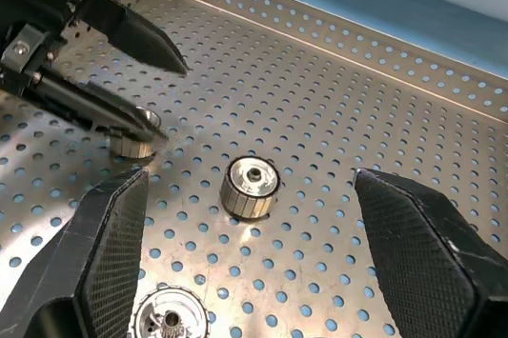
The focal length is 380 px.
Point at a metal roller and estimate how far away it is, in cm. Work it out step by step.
Pixel: (252, 181)
Edges: (241, 217), (258, 157)
Size in the image = √((258 − 241)² + (217 − 157)²) = 62 px
Actual size ≈ 4.0 cm
Distance from the camera = focal length × actual size / size in the image = 380 × 4.0 / 62 = 24.5 cm
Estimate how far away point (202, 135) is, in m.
0.289
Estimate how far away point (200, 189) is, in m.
0.255
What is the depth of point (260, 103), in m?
0.329
